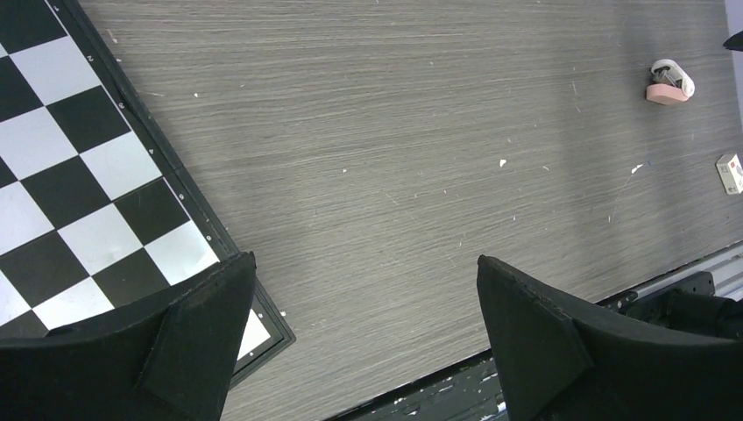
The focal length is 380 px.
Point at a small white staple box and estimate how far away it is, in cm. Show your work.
Pixel: (728, 164)
Endpoints: (724, 154), (739, 193)
Apparent size = √((739 − 724)² + (193 − 154)²) = 42 px
Real size ≈ 6.4 cm
Depth = focal length × real size ÷ apparent size = 380 × 6.4 ÷ 42 = 57.9 cm
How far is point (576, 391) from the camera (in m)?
0.077
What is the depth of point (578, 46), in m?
0.469
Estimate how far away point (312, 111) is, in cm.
33.2
